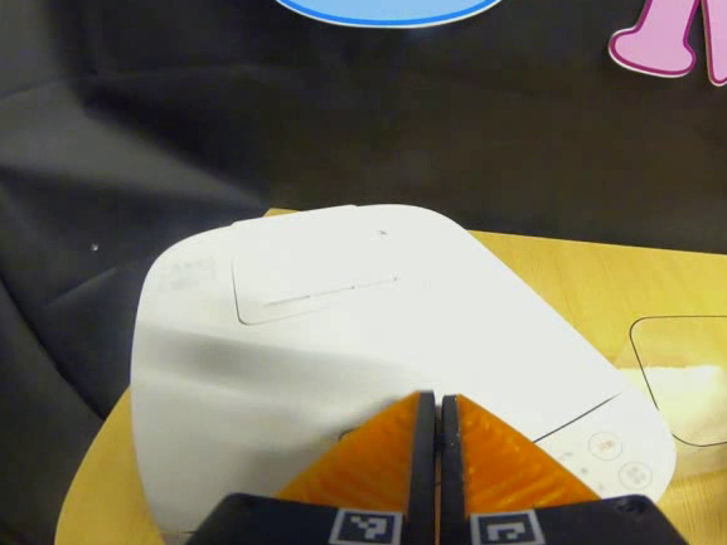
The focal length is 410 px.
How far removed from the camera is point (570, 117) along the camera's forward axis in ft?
1.296

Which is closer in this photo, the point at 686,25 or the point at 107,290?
the point at 686,25

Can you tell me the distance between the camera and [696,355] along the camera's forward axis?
0.369 metres

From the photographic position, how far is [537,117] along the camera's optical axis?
1.329 feet

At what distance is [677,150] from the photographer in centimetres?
38.9

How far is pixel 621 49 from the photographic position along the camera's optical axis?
0.303 m

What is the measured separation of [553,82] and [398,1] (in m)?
0.199

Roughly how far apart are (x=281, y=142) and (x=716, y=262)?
0.736m

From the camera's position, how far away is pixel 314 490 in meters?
0.092

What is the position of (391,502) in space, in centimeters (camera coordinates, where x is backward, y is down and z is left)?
(-8.5, 6.5, -0.4)

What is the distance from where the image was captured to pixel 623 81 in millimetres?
334

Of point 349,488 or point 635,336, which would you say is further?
point 635,336

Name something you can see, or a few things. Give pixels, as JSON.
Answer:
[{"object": "panel", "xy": [611, 453]}, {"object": "clear rice tray", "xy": [706, 378]}, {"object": "rice cooker", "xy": [353, 334]}]

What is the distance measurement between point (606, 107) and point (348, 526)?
498mm

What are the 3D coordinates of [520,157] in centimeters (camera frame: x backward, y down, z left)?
(-46.1, -16.4, -19.6)

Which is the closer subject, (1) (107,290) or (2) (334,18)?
(2) (334,18)

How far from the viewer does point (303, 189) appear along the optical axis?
559 mm

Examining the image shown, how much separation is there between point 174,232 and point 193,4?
0.395m
